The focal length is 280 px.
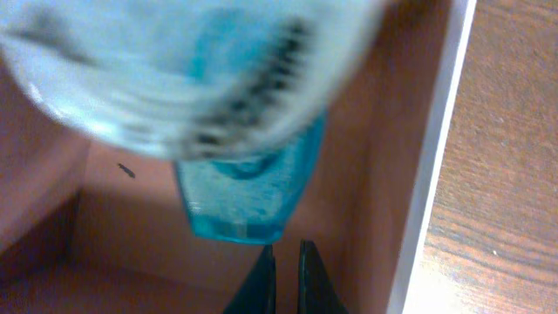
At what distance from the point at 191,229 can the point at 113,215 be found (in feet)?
0.186

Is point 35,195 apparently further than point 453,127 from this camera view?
No

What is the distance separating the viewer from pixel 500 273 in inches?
7.75

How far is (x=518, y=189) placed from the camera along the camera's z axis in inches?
7.72

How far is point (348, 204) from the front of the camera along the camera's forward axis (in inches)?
7.75

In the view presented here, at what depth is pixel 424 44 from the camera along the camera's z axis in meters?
0.137

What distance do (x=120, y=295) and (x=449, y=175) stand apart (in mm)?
228

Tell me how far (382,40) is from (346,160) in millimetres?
87

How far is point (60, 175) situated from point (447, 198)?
0.262 metres

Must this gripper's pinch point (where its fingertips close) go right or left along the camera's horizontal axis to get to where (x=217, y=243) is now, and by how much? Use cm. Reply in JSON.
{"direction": "left", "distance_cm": 4.1}

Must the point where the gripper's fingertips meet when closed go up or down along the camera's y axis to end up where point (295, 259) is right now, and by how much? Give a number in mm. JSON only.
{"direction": "down", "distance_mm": 37}

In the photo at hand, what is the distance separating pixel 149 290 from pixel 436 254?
0.642ft

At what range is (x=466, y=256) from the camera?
0.197 m

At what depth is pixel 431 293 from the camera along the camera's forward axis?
0.648 ft

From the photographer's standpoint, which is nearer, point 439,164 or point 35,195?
point 35,195

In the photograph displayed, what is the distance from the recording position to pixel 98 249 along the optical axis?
200mm

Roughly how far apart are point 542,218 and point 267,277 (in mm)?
226

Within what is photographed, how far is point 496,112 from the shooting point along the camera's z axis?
19.6 cm

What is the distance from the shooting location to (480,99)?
19.6cm

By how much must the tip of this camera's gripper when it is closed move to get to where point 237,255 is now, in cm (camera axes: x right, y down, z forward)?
(-2.7, 3.5, 10.4)

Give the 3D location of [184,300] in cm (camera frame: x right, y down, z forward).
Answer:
(-6.0, 9.4, 18.2)

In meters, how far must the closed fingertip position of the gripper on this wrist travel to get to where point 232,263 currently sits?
0.116

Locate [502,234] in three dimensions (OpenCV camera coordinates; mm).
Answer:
(159, 55, 197)

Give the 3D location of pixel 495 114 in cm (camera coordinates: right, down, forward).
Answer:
(15.3, -2.9, 19.6)

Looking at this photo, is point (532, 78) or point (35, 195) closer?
point (35, 195)
